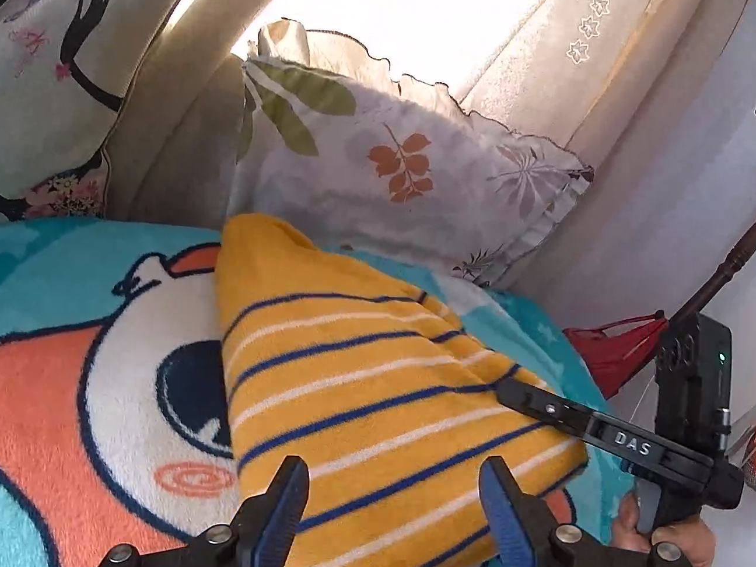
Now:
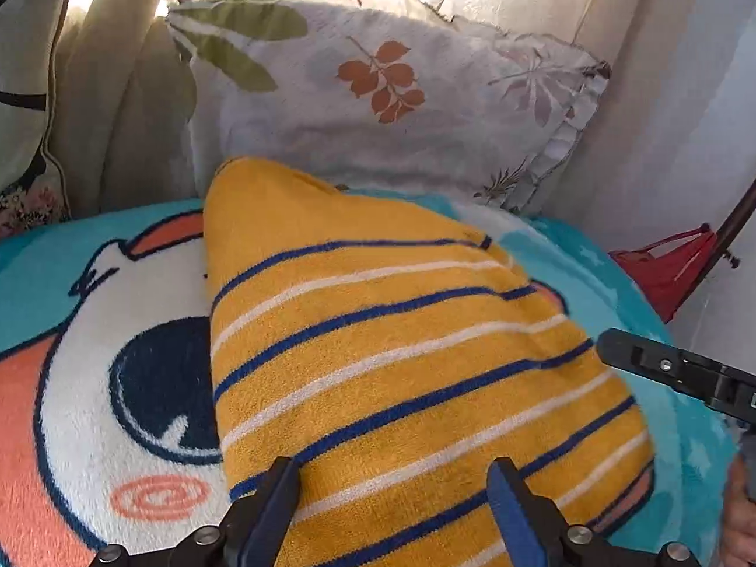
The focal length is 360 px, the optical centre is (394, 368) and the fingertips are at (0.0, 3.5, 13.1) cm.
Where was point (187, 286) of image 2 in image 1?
[211, 311]
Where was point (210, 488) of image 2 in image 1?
[235, 477]
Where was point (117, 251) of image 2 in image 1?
[158, 265]
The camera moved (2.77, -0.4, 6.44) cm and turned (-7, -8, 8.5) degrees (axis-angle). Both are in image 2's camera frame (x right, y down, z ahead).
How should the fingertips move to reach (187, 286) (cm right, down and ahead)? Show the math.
In image 1: (211, 311)
Lens distortion: too large to triangulate
Depth by eye ≈ 19.8 cm
Right of the camera ≈ -13.2 cm
Down from the camera ≈ -5.3 cm
Offset = (right, down, depth) - fingertips = (-13.2, -5.3, 19.8) - (0.0, 3.5, 13.1) = (-13.2, -8.8, 6.7) cm
Would closing now pinch that exact spot? no
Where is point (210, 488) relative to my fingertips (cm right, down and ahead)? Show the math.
In image 1: (235, 477)
Lens distortion: too large to triangulate
Depth by eye ≈ 14.0 cm
Right of the camera ≈ -8.3 cm
Down from the camera ≈ 5.4 cm
Offset = (right, down, depth) - fingertips = (-8.3, 5.4, 14.0) - (0.0, 3.5, 13.1) = (-8.3, 1.9, 0.9) cm
Would closing now pinch that exact spot? no
